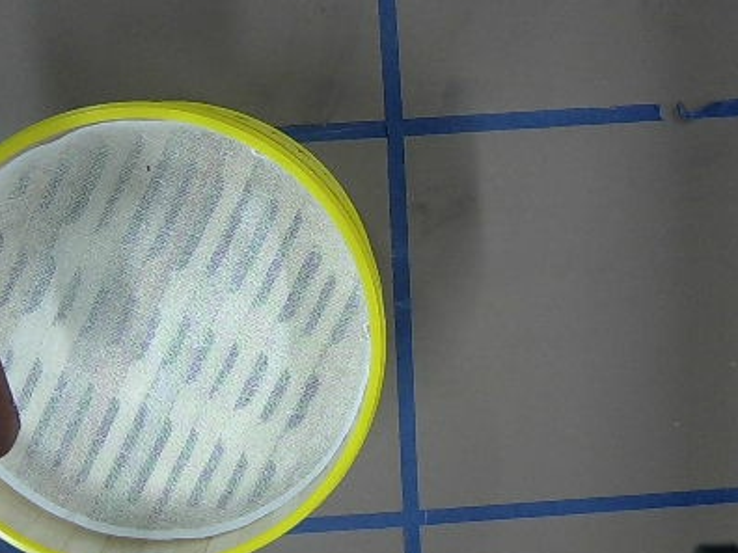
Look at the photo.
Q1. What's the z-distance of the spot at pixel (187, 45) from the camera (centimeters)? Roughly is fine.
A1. The depth is 48 centimeters.

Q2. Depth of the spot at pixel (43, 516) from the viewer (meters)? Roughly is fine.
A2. I'd estimate 0.43 meters.

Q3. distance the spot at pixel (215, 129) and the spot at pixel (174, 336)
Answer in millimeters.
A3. Just about 112 millimeters.

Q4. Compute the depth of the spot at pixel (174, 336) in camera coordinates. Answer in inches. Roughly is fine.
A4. 17 inches, roughly.

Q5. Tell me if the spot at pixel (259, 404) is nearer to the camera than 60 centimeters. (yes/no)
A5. Yes

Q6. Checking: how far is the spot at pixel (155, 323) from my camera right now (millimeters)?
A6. The depth is 421 millimeters.

